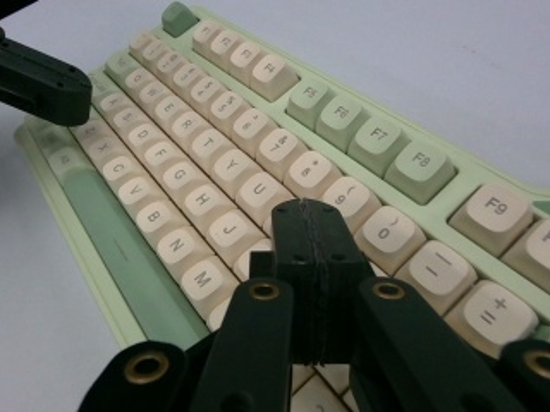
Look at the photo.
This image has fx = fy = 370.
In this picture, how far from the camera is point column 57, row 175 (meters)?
approximately 0.182 meters

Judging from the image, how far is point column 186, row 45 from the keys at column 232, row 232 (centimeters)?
approximately 13.9 centimeters

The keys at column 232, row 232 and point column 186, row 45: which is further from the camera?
point column 186, row 45

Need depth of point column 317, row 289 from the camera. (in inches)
approximately 2.9 inches

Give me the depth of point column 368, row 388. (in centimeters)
approximately 6.3 centimeters

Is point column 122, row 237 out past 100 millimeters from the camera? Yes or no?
yes

